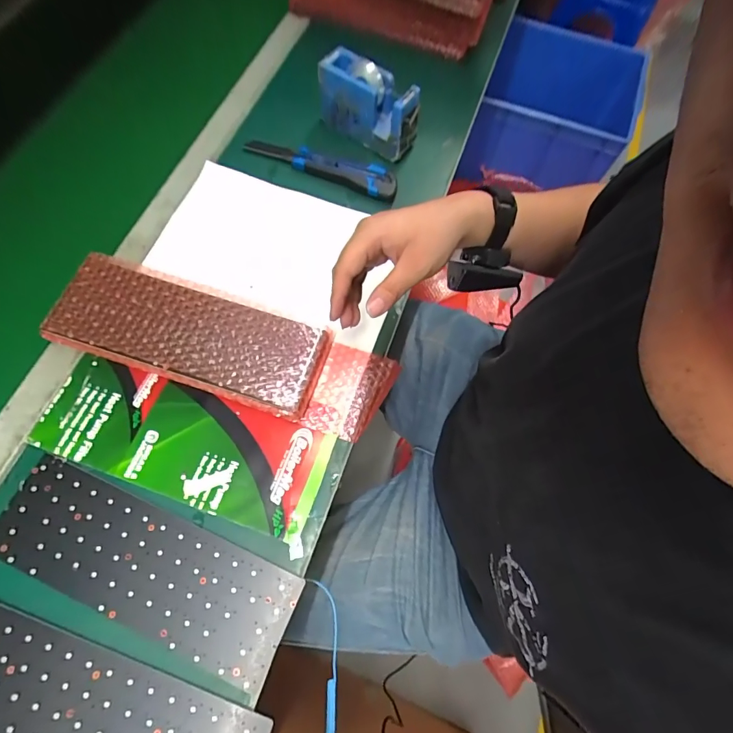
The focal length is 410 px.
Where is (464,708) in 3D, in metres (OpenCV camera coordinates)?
(0.226, 0.786, 0.935)

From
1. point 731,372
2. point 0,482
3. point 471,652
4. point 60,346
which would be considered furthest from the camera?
point 471,652

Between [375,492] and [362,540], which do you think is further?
[375,492]

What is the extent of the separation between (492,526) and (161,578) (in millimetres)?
293

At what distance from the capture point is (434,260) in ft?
1.134

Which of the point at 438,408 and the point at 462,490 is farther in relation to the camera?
the point at 438,408

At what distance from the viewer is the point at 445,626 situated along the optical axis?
18.87 inches

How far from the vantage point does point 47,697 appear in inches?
13.01

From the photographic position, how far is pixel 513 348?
31.6 cm

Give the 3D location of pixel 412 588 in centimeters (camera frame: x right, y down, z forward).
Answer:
(5.6, 27.0, 49.5)

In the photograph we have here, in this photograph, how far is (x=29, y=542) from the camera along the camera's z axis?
1.208 feet

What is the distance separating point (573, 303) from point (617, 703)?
212 millimetres

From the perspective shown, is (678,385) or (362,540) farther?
(362,540)

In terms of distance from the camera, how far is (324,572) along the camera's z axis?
0.525 metres

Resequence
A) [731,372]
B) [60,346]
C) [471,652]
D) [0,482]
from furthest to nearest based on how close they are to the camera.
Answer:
[471,652] > [60,346] > [0,482] > [731,372]

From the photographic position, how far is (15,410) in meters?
0.411

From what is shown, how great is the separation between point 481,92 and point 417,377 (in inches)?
18.20

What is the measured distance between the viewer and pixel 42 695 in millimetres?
331

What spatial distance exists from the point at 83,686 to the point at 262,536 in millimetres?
177

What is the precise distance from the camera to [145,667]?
340 mm

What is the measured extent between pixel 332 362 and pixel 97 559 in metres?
0.283

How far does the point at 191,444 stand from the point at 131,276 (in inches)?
7.81

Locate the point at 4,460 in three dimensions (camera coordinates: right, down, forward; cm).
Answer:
(-35.0, 9.1, 39.4)
